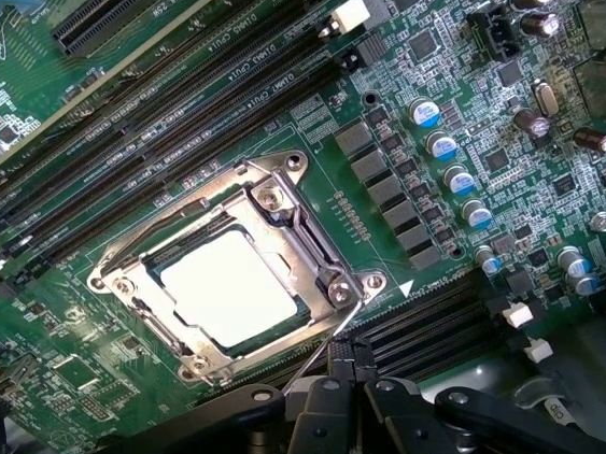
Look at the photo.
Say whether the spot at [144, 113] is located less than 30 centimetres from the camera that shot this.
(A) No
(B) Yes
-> B
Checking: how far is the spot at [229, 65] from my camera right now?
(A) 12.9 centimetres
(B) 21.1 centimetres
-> A
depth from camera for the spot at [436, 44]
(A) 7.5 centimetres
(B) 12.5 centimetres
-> B
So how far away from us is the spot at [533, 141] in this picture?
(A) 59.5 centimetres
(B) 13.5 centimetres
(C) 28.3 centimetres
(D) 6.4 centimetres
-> B
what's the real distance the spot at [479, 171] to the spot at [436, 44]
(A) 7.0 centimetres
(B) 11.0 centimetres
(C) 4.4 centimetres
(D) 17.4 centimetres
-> C
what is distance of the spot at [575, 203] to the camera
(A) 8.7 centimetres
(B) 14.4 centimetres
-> B
